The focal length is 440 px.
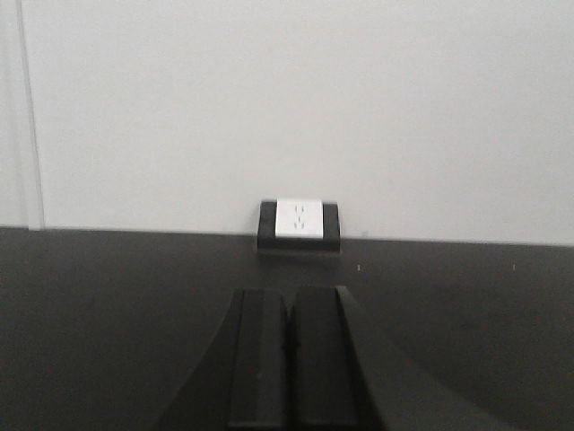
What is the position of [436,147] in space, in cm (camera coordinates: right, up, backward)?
(27.1, 9.7, -80.6)

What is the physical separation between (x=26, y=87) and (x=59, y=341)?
52.3cm

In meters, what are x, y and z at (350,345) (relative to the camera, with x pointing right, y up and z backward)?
(0.013, -0.029, -0.089)

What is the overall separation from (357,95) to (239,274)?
14.91 inches

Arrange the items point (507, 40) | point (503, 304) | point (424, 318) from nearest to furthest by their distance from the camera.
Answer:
point (424, 318) < point (503, 304) < point (507, 40)

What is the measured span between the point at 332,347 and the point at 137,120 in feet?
2.591

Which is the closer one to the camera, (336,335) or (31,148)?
(336,335)

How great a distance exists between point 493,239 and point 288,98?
0.468 metres

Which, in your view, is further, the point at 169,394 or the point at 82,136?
the point at 82,136

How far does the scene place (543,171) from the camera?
81.1cm

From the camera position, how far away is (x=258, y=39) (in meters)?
0.771

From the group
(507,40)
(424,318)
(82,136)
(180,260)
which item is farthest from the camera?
(82,136)

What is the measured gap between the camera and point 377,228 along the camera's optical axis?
2.767 ft

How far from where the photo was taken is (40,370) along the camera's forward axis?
433mm

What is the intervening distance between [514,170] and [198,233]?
1.954 ft

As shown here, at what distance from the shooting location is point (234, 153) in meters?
0.818

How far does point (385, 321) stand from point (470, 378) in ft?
0.408

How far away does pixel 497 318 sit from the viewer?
21.94 inches

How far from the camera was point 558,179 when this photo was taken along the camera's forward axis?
2.668ft

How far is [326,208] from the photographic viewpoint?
80.8cm

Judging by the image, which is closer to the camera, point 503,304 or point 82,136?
point 503,304

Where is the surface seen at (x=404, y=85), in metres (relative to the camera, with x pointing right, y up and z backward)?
(0.208, 0.204, -0.783)

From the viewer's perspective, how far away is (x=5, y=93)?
0.799 m
